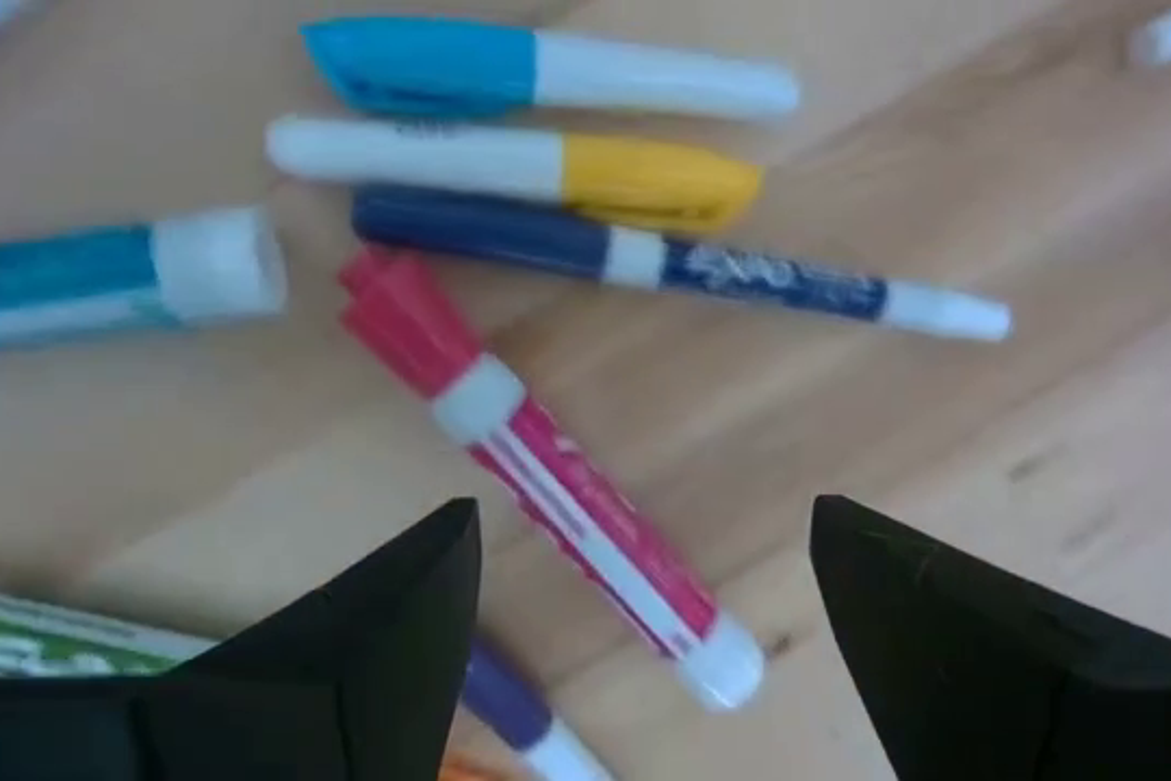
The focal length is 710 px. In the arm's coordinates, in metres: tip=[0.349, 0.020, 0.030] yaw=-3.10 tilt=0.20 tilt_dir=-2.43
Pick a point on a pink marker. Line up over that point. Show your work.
Pink marker: pixel (541, 471)
Spot straight below the gripper: (596, 435)
Gap right in the image ≈ -0.013 m
Gap up in the image ≈ -0.001 m
Image right, in the arm's axes = (cos(yaw), sin(yaw)) = (cos(-3.10), sin(-3.10)) = (-0.999, -0.042)
Image up, in the arm's axes = (-sin(yaw), cos(yaw)) = (0.042, -0.999)
Move = gap right · image right + gap up · image up = -0.013 · (-0.999, -0.042) + (-0.001) · (0.042, -0.999) = (0.013, 0.002) m
Goal = tip + move = (0.349, 0.020) + (0.013, 0.002) = (0.362, 0.022) m
Distance to move = √(0.013² + 0.002²) = 0.013 m
Lined up already (within 0.02 m)? 0.013 < 0.02, so yes
